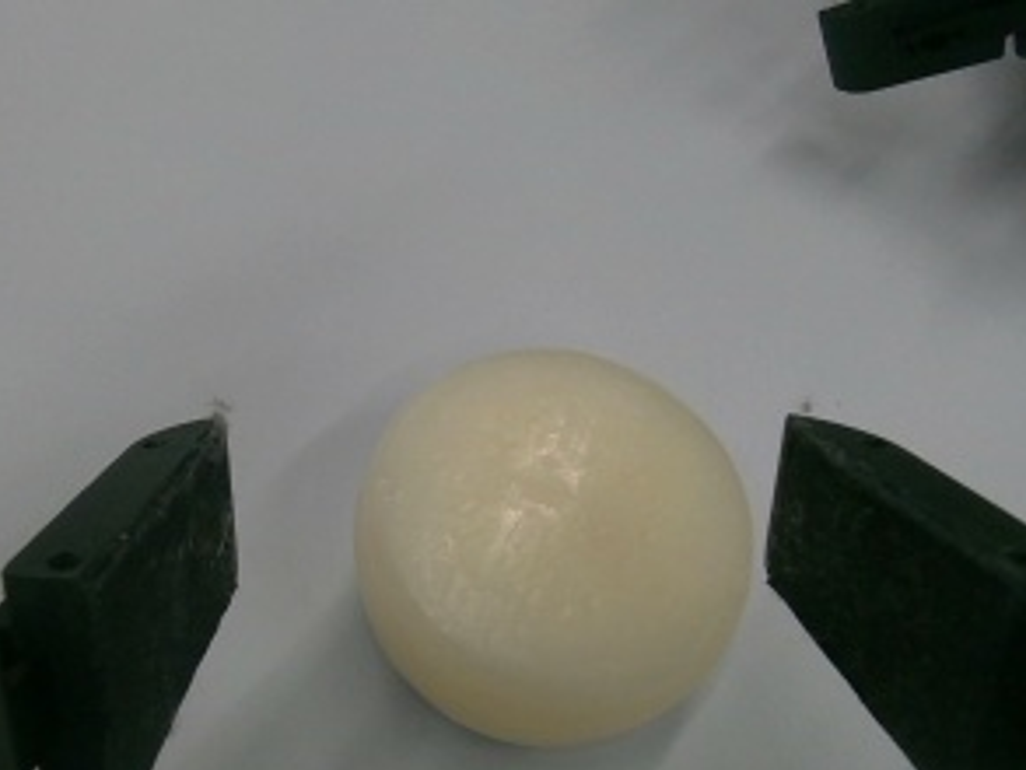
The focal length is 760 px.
Input: How wide is the cream-coloured egg, so I know how far to open the claw? No need to be exact.
Output: 7 centimeters
Input: Depth reading at the cream-coloured egg? No need to be exact.
Output: 12 centimeters
